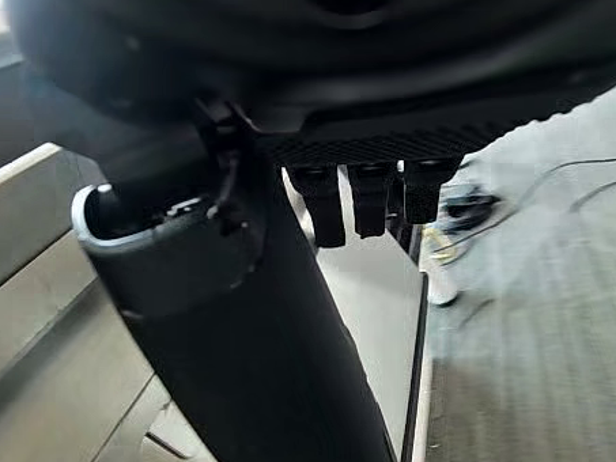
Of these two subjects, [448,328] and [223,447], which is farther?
[448,328]

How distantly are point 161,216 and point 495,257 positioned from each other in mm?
1012

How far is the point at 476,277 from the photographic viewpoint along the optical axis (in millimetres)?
947

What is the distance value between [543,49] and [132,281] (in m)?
0.07

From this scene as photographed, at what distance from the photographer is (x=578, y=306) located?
71.0cm

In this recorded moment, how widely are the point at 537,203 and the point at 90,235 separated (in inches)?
44.63

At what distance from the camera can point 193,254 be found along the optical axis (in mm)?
67

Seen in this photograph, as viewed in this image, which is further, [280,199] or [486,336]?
[486,336]

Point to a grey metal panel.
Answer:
(4, 333)

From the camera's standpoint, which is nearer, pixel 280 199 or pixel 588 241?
pixel 280 199

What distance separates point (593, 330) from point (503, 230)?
0.40 metres

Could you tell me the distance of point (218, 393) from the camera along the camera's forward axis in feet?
0.25

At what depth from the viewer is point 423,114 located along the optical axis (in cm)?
6.3

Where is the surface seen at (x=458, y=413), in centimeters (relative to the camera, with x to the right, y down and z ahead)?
(26.2, 31.8, 68.6)

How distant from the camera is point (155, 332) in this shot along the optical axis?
0.07 m

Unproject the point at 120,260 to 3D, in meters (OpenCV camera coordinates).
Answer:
(-0.030, 0.005, 0.065)

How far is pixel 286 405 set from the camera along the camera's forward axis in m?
0.08

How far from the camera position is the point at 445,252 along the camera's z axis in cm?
111.7
